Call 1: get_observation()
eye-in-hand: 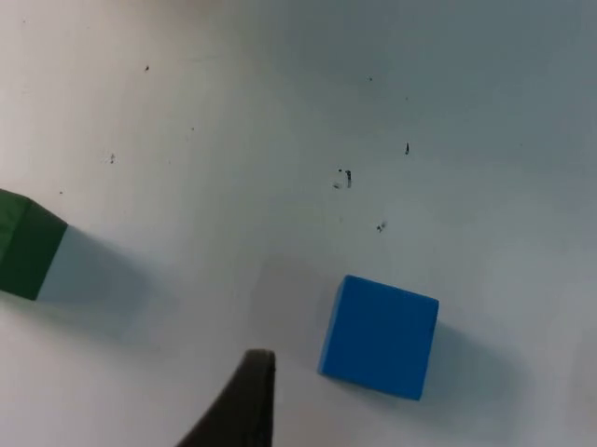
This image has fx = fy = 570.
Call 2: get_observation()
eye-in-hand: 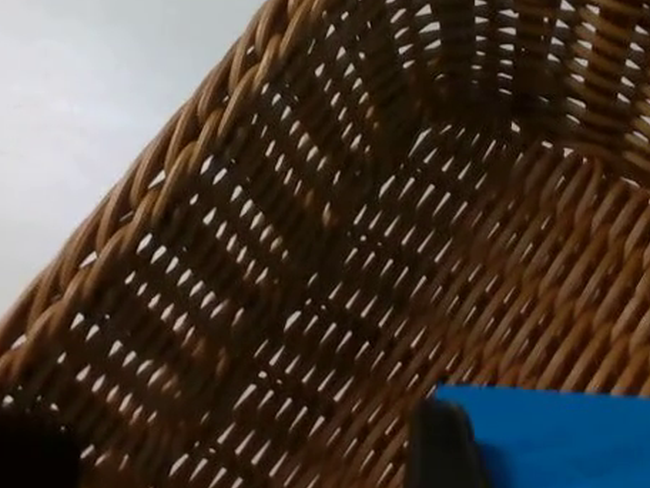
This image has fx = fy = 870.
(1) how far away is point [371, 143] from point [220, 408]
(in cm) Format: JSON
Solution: {"estimate_cm": 9.3}
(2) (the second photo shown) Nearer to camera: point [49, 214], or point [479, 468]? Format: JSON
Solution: {"estimate": "point [479, 468]"}
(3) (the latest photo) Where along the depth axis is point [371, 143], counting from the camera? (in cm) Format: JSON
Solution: {"estimate_cm": 27.2}
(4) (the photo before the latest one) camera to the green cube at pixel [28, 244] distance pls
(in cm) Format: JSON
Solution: {"estimate_cm": 30.4}
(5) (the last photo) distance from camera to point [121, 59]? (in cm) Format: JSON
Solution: {"estimate_cm": 45.4}
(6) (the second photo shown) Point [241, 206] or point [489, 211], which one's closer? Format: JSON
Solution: {"estimate": "point [241, 206]"}
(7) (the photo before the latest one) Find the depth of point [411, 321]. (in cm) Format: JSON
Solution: {"estimate_cm": 28.0}
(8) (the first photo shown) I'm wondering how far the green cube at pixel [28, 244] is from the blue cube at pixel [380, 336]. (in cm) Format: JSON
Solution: {"estimate_cm": 19.0}
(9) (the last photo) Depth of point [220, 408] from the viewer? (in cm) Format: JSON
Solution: {"estimate_cm": 25.0}
